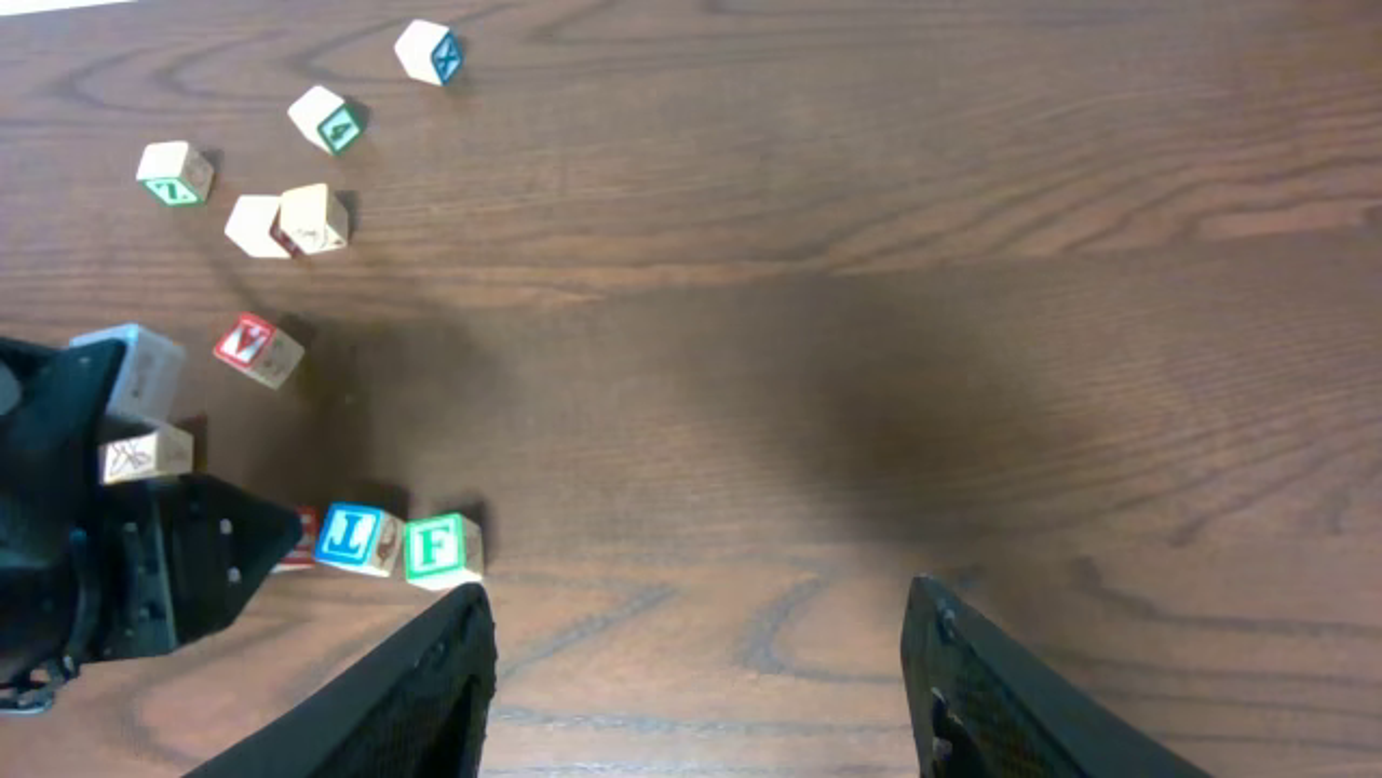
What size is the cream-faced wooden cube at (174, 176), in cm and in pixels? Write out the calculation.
Physical span ~ 4.2 cm
Edge pixels: (174, 141), (174, 204)
Span in pixels = 204 - 141 = 63 px
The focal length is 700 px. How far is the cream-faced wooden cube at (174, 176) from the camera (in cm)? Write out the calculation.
Depth = focal length * physical span / span in pixels = 700 * 4.2 / 63 = 46.7 cm
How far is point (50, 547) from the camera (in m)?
0.23
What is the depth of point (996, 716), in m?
0.07
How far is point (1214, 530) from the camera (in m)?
0.35
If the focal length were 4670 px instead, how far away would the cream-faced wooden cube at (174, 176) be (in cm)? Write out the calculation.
Depth = focal length * physical span / span in pixels = 4670 * 4.2 / 63 = 311.3 cm
